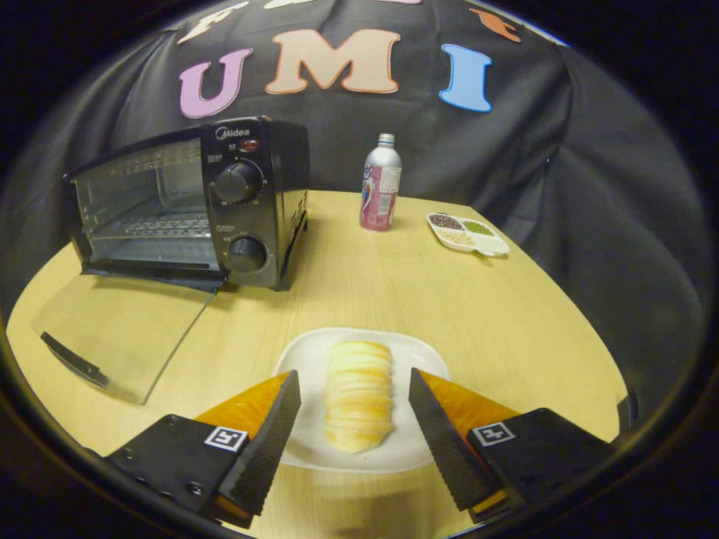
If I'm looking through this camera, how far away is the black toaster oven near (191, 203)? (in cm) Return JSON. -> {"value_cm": 37.2}
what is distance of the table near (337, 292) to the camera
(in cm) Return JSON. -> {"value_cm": 28.8}
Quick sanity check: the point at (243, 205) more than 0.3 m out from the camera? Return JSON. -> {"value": false}
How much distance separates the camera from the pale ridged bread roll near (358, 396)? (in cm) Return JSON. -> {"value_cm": 14.5}
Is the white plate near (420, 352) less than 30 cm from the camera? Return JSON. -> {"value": true}
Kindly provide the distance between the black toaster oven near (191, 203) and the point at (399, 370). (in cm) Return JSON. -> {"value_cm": 46.8}
